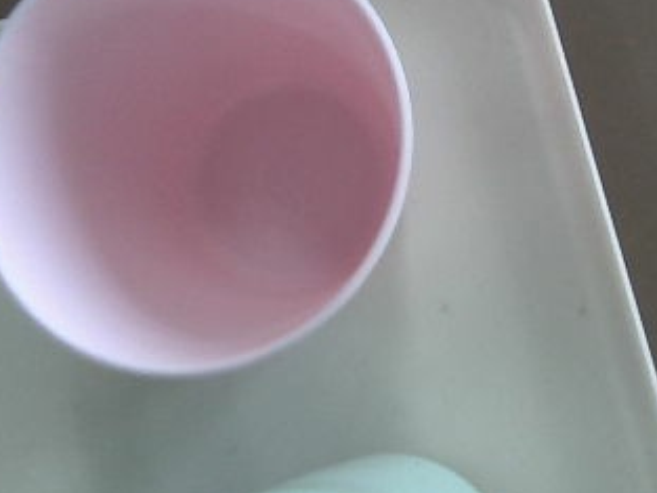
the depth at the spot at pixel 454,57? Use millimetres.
238 millimetres
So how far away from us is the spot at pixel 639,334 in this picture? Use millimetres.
231 millimetres
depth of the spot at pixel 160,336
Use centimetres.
19.4 centimetres
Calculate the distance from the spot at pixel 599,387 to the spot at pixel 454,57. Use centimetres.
8.8 centimetres
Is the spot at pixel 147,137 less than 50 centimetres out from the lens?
yes
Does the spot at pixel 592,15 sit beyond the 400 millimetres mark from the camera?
no
